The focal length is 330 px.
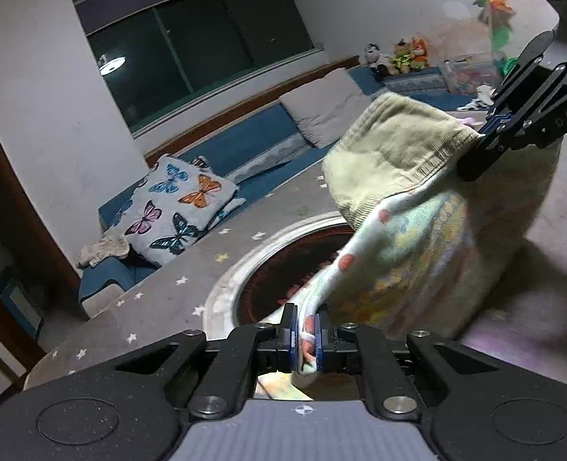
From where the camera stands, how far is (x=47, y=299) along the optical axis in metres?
2.953

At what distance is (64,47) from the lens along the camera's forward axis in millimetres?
1458

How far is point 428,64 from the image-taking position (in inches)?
81.88

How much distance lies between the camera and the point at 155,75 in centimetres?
239.2

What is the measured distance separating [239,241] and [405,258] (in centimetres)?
43.5

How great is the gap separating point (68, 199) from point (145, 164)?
0.554 m

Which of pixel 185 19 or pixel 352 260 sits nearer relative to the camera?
pixel 352 260

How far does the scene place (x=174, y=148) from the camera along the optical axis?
6.890 ft

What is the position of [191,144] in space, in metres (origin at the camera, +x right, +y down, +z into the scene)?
(-0.629, -0.578, 2.107)

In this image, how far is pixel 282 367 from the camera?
103mm

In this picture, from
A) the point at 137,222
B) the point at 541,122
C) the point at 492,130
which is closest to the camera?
the point at 541,122

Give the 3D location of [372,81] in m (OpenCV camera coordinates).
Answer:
(0.699, -1.194, 2.355)

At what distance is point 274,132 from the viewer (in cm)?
210.3

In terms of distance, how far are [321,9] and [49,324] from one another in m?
4.062

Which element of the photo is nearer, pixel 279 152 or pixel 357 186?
pixel 357 186

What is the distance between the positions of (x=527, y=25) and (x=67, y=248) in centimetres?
316.3

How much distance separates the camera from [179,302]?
49.8 centimetres

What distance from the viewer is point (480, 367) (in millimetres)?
72

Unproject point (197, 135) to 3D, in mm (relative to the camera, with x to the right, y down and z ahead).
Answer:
(-598, -654, 2152)

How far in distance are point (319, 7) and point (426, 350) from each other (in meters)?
3.340

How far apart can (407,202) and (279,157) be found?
78.46 inches

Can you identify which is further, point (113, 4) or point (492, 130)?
point (113, 4)

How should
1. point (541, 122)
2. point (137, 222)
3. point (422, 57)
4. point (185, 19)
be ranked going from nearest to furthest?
1. point (541, 122)
2. point (137, 222)
3. point (422, 57)
4. point (185, 19)
